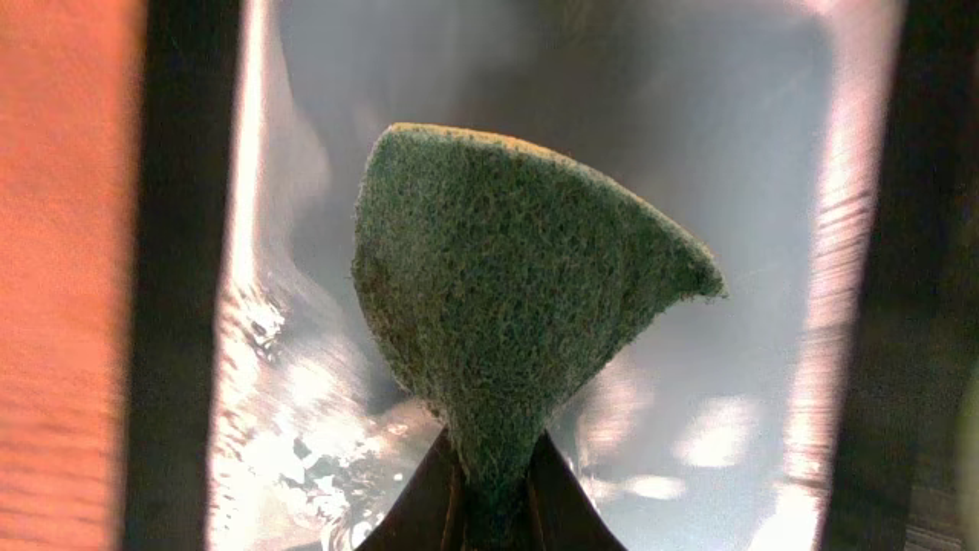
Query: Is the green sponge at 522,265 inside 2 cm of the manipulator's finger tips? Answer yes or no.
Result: No.
